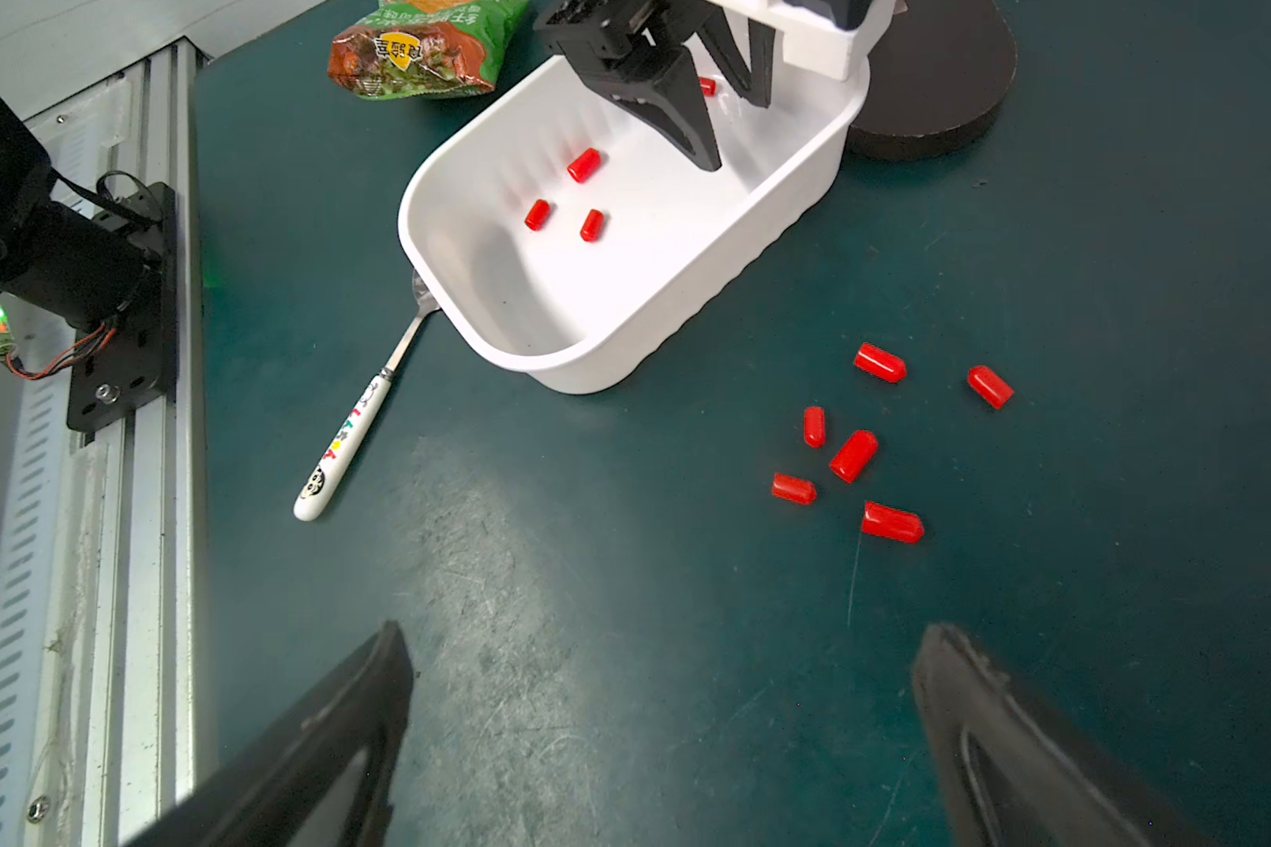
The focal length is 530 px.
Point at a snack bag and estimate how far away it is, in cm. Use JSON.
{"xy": [429, 46], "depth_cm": 36.7}
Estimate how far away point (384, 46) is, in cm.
36.6
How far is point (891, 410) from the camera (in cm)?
26.8
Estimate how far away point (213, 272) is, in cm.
40.3
